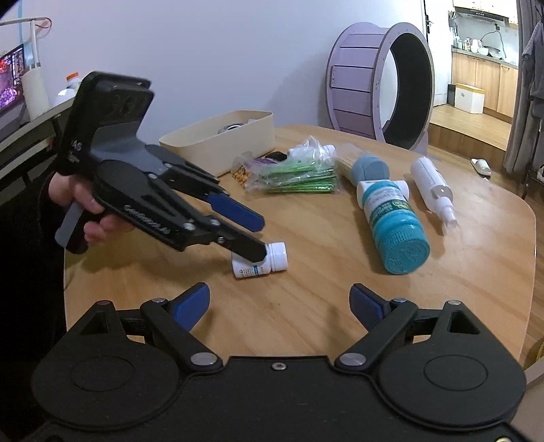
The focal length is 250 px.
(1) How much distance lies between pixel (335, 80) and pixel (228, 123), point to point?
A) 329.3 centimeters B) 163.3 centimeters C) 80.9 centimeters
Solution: C)
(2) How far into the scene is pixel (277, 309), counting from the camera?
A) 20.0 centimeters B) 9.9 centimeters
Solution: A)
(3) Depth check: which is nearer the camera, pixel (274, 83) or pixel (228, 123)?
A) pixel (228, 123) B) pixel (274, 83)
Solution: A)
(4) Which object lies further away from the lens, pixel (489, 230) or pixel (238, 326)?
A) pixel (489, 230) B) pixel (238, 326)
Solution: A)
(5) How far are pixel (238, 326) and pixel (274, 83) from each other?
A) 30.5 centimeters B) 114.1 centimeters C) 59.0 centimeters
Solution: B)
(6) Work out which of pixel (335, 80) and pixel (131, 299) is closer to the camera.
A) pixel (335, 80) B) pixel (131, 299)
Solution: B)
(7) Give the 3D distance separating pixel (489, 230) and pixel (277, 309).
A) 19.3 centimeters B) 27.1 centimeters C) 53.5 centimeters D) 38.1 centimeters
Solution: B)
